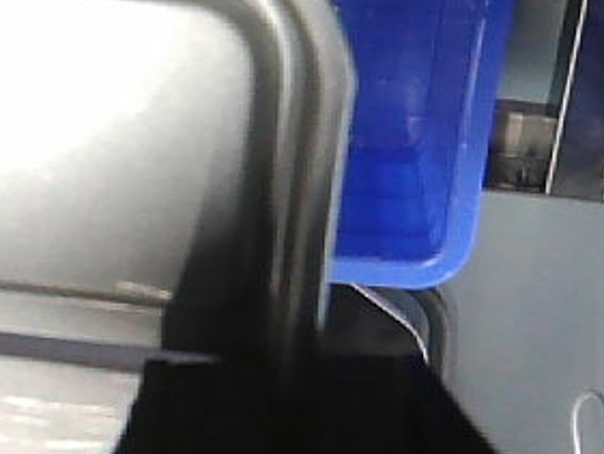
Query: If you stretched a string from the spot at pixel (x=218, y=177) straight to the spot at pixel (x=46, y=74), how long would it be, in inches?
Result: 0.8 in
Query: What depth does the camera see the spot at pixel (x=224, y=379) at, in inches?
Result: 4.2 in
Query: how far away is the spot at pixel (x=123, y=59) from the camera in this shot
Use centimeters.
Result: 11.0 cm
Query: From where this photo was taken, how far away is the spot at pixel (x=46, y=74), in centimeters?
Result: 10.9 cm
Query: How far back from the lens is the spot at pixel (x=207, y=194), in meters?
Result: 0.111 m
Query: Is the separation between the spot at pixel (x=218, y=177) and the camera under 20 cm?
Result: yes
